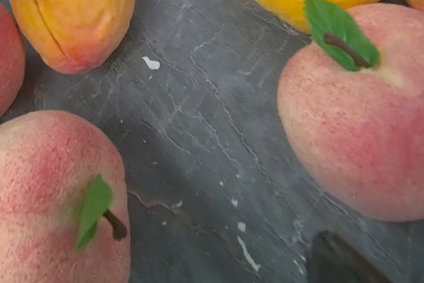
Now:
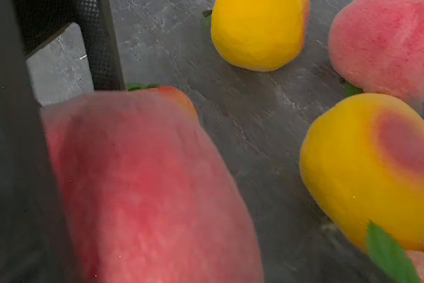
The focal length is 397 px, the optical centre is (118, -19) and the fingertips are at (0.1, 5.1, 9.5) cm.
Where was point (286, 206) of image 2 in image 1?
[233, 21]
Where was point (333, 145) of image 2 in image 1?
out of view
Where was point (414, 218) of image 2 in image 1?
out of view
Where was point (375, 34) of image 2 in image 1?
out of view
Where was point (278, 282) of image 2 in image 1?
[233, 90]
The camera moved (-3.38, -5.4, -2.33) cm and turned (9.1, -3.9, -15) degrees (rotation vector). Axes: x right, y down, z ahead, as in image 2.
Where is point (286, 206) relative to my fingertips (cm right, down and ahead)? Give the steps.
In image 1: (233, 21)
Lens distortion: small, but non-square pixels can throw off triangulation
Estimated depth ≈ 25.3 cm
Right of the camera ≈ 10.7 cm
Down from the camera ≈ 13.4 cm
From the fingertips = (right, down, depth) − fingertips = (10.7, 13.4, 25.3) − (0.1, 5.1, 9.5) = (10.6, 8.3, 15.8) cm
Between the fingers? no
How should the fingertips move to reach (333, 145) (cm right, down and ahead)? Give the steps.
In image 1: out of view, so can't triangulate
Estimated depth ≈ 22.1 cm
Right of the camera ≈ 12.0 cm
Down from the camera ≈ 8.5 cm
From the fingertips = (right, down, depth) − fingertips = (12.0, 8.5, 22.1) − (0.1, 5.1, 9.5) = (11.9, 3.4, 12.6) cm
Between the fingers? no
